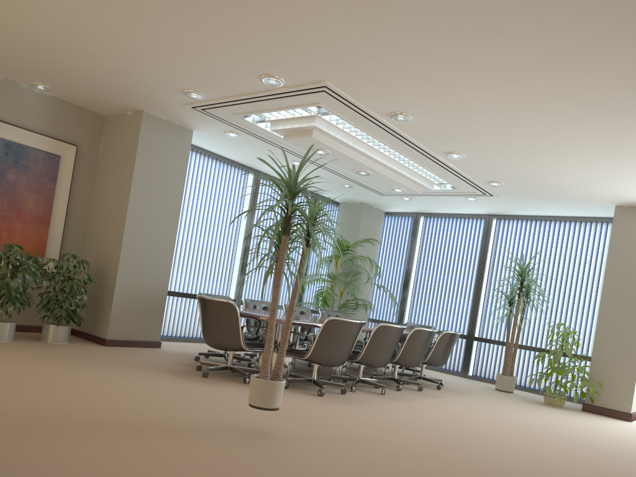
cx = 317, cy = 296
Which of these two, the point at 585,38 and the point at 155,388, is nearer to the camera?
the point at 585,38

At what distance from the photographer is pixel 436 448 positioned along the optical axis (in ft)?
14.1

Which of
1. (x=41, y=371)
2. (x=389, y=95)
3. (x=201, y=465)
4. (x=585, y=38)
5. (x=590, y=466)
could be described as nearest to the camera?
(x=201, y=465)

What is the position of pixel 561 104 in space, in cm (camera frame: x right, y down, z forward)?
(214, -170, 482)

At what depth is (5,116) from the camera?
6.59 meters

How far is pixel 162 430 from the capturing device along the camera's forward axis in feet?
11.8

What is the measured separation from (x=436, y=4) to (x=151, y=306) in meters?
5.27

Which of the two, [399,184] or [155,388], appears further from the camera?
[399,184]

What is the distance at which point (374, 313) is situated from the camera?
37.9 ft

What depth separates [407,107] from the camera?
5457 mm

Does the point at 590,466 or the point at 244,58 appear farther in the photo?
the point at 244,58

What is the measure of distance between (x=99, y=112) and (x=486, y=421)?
247 inches

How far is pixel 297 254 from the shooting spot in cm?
1067

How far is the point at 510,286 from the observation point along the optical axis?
8947 mm

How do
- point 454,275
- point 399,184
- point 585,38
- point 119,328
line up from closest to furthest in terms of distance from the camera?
point 585,38 < point 119,328 < point 399,184 < point 454,275

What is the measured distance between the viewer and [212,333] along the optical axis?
5.84 meters

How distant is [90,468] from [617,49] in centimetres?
424

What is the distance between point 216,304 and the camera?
5.72 metres

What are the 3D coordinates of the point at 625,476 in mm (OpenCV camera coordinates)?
(2451, 1431, 4370)

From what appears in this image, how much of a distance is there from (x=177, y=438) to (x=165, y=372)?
2390 millimetres

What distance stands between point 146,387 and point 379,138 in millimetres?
3937

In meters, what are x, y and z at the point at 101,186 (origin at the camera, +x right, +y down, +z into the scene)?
(-2.93, -1.50, 7.41)

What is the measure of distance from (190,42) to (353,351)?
4041 mm
